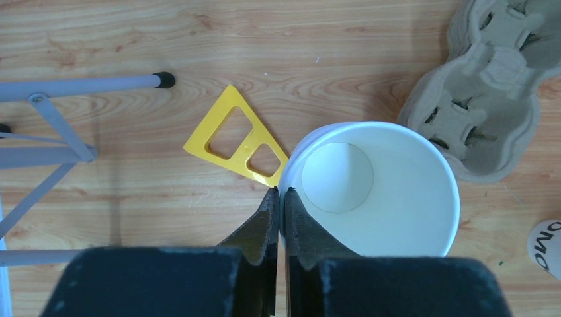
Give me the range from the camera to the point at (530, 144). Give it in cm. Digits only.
33.6
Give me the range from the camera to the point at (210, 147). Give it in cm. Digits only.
35.5
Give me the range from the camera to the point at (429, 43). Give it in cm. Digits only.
33.5
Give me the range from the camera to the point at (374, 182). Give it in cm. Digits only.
19.6
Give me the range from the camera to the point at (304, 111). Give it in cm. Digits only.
34.8
